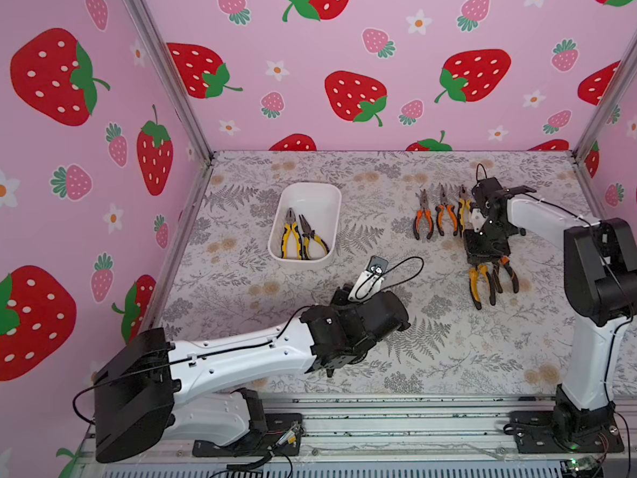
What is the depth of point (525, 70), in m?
1.056
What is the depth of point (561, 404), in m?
0.681
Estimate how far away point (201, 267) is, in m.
0.982
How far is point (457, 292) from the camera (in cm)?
94.3
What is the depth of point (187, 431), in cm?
52.3
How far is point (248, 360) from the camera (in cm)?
48.4
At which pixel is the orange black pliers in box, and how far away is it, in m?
(439, 209), 1.088 m
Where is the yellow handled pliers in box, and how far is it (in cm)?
(464, 202), 109.6 cm
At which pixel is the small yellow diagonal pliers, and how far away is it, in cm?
(309, 234), 103.4 cm
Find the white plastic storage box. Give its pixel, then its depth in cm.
(320, 202), 109.6 cm
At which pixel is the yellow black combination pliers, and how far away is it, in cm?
(291, 223), 105.0 cm
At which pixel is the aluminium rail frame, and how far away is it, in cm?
(350, 439), 75.7 cm
